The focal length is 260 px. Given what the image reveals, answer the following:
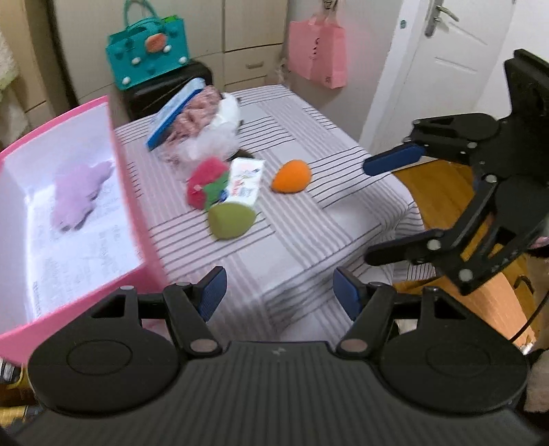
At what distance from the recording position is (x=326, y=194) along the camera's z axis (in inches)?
13.46

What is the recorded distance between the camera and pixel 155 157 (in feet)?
1.171

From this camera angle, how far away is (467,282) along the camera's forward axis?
0.099 m

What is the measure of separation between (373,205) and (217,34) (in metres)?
1.067

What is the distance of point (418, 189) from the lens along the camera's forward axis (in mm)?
1296

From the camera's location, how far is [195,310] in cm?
8.3

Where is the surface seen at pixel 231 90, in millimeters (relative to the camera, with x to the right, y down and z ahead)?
(-235, -638, 1225)

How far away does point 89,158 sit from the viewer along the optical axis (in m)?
0.312

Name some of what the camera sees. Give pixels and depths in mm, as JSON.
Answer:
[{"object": "lilac plush", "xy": [81, 194], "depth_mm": 266}, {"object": "striped counter", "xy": [302, 240], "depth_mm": 293}, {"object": "green sponge", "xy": [232, 220], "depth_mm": 266}]

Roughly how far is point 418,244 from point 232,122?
0.980 ft

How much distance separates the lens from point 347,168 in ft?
1.243

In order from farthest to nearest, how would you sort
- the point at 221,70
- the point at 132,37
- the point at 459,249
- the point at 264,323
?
the point at 221,70 > the point at 132,37 > the point at 264,323 > the point at 459,249

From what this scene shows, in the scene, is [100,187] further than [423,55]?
No

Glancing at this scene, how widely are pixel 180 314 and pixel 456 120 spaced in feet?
0.785

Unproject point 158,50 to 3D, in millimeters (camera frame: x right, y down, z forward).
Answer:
(-410, -559, 686)

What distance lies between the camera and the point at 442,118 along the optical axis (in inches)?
7.23

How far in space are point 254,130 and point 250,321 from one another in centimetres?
30.2

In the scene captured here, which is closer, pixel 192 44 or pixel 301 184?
pixel 301 184
